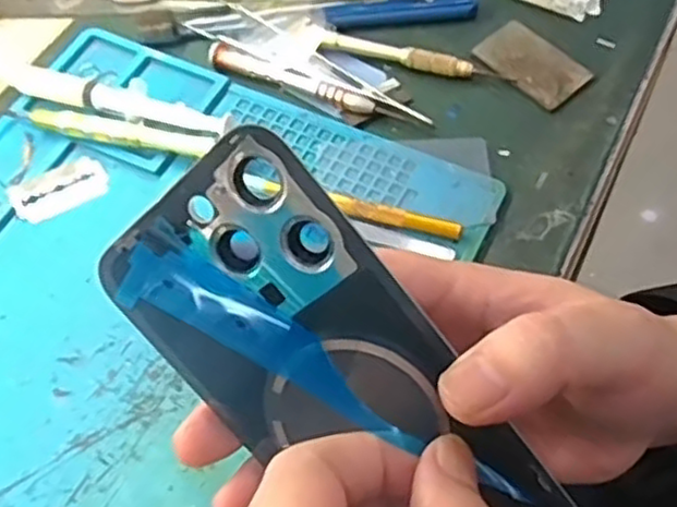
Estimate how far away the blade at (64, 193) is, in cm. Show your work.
Endpoints: (14, 210), (105, 169)
True size ~ 4.9 cm
Size in pixels = sqrt((105 - 14)**2 + (210 - 169)**2) = 100 px
Focal length ~ 740 px
Distance from the camera = focal length * true size / size in pixels = 740 * 4.9 / 100 = 36.3 cm
